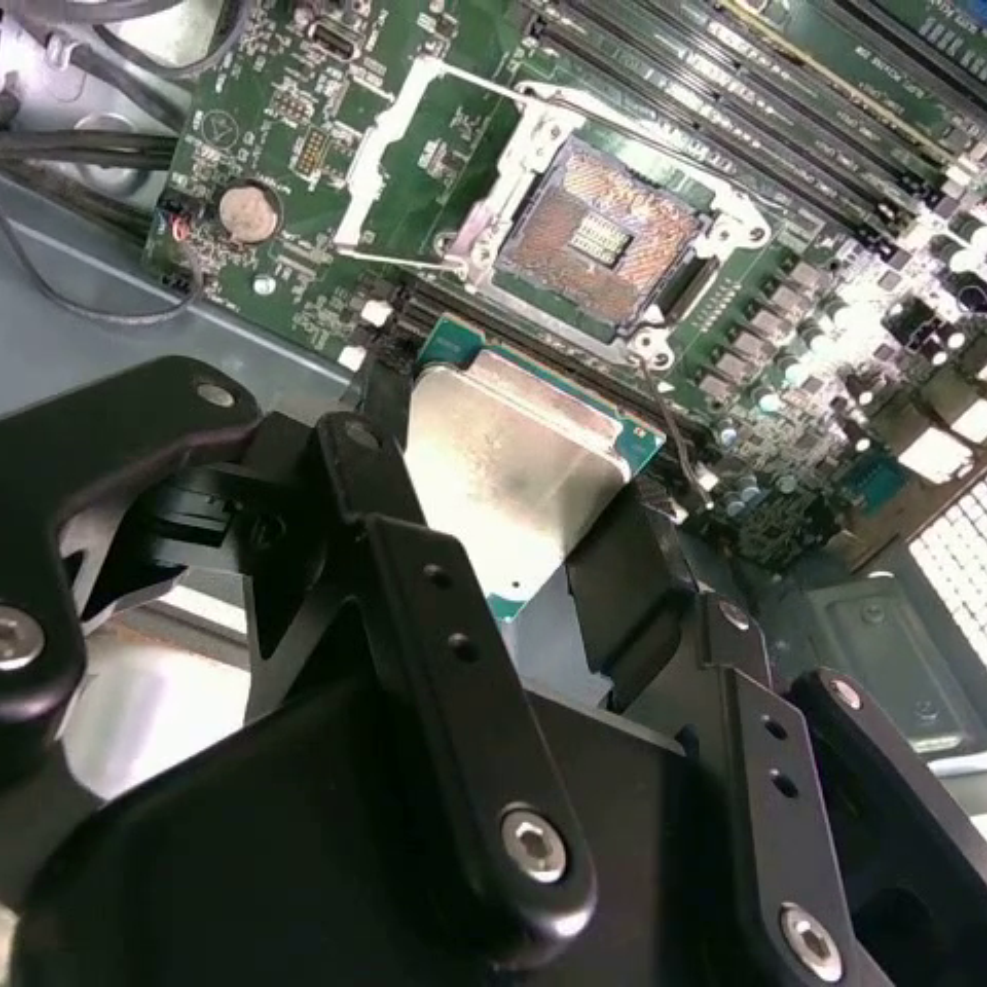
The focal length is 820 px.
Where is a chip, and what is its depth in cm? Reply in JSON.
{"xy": [601, 237], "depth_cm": 28.7}
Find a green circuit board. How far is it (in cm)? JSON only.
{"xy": [866, 132], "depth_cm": 26.4}
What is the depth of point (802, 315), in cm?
30.2
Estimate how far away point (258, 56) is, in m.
0.259
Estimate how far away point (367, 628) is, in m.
0.086
